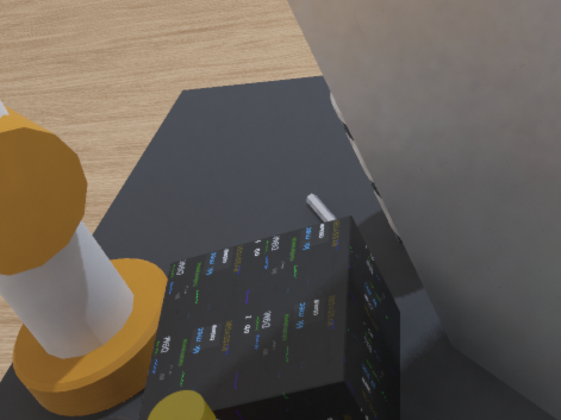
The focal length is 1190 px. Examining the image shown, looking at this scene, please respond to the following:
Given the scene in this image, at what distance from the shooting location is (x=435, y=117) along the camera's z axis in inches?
20.97

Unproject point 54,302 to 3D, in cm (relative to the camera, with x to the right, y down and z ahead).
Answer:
(-15.0, 6.1, 80.0)

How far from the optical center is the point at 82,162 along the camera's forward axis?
273.6 cm

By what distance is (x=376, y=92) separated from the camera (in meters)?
0.570

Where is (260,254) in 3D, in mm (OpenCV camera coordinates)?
(-12, 27, 739)

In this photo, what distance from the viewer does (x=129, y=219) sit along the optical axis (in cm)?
99.3

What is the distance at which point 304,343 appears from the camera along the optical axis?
665 millimetres

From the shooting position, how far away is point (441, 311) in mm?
715

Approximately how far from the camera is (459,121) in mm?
515

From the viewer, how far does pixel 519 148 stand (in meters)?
0.483

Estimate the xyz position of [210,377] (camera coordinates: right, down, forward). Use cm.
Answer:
(-3.9, 9.5, 67.6)

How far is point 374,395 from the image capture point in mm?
679
